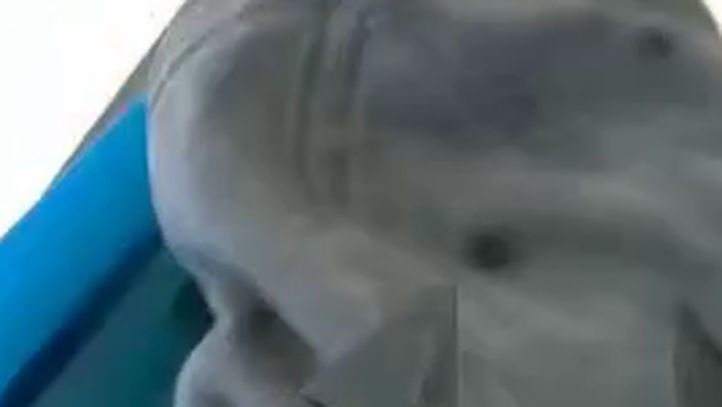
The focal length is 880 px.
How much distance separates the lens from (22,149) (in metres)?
0.272

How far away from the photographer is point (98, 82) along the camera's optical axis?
0.286m

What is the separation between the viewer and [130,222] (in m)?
0.252

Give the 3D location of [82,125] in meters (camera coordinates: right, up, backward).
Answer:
(-0.082, 0.024, -0.276)

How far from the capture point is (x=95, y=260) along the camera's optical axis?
0.806 feet

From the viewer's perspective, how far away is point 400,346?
0.087 metres

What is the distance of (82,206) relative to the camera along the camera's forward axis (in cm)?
22.9

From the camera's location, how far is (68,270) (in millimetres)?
236

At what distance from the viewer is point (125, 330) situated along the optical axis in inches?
10.06

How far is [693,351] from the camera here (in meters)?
0.094
